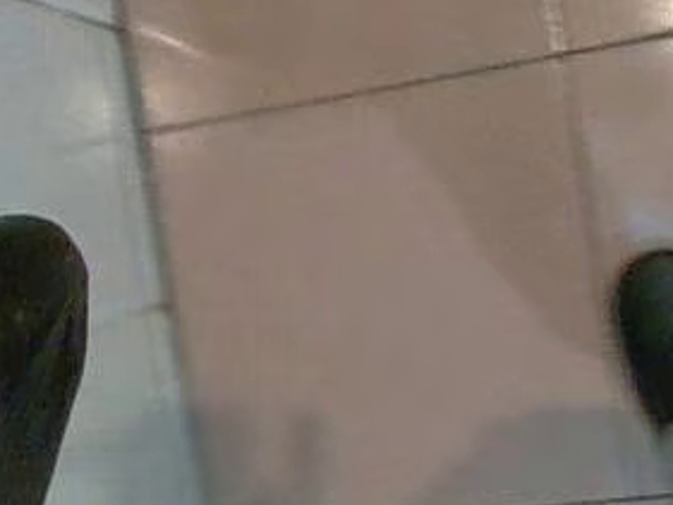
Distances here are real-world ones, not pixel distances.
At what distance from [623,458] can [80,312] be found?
1.947ft

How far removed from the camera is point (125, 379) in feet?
2.103

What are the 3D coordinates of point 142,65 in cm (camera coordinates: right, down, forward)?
(-13.8, -13.4, 69.3)

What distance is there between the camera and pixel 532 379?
0.651m

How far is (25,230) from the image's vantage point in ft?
0.318

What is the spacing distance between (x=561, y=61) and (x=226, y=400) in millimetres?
330

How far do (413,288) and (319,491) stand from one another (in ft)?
0.525

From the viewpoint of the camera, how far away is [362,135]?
66.3cm

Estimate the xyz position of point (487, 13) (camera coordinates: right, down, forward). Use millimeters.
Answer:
(100, -158, 638)

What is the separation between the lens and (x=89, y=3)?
636mm

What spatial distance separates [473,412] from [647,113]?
0.751ft

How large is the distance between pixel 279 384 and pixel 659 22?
0.353 m

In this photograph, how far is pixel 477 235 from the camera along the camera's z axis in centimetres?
65.3

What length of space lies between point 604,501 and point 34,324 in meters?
0.617

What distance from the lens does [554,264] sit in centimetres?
64.2

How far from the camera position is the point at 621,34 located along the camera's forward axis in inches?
24.46

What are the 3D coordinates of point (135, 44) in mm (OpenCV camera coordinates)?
(-143, -149, 691)

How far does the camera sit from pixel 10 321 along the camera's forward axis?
0.082m
